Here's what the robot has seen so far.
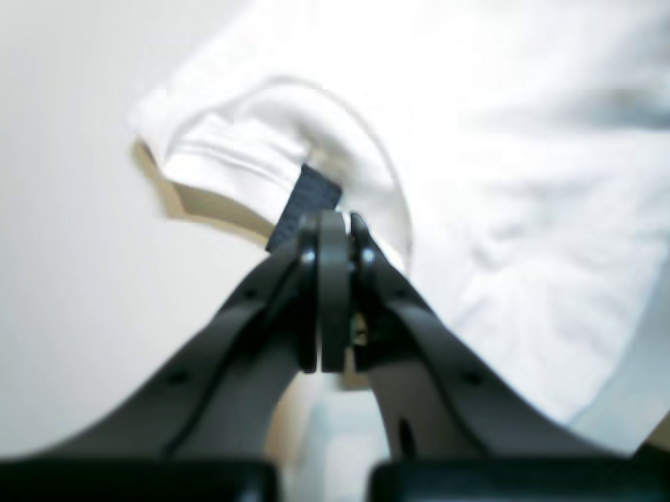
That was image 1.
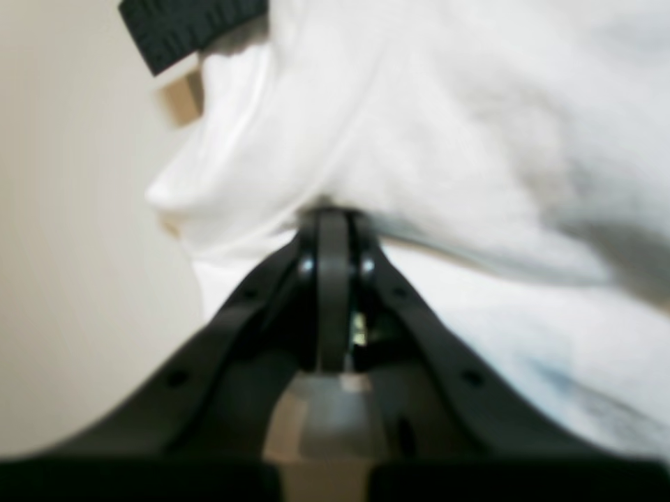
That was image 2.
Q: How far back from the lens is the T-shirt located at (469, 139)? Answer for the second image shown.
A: about 11.6 centimeters
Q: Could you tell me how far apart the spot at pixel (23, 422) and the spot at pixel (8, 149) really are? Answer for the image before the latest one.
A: about 15.9 centimeters
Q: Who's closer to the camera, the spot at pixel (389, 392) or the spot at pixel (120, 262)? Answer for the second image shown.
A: the spot at pixel (389, 392)
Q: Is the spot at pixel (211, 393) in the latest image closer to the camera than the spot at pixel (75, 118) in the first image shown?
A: yes
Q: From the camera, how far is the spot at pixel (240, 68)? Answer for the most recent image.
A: about 12.7 centimeters
